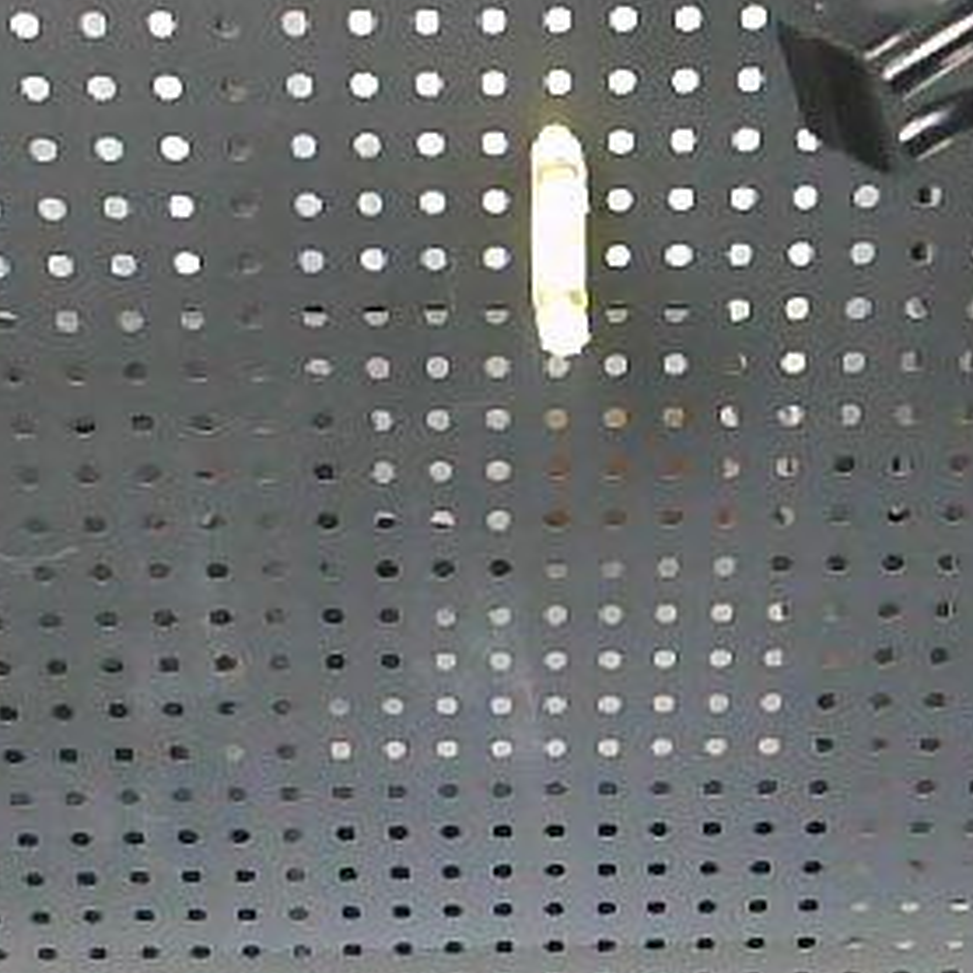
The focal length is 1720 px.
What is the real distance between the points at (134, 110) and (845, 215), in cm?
17.9
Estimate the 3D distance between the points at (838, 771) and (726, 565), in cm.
8.2
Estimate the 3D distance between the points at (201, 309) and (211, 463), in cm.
4.7
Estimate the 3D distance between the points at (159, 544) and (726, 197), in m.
0.18
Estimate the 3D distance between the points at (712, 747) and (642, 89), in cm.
20.2
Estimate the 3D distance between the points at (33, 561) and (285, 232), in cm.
12.3
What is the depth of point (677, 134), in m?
0.43
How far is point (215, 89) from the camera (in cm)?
41.8
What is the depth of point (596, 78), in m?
0.42
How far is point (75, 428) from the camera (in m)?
0.46
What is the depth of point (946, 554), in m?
0.48
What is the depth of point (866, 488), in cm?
47.2
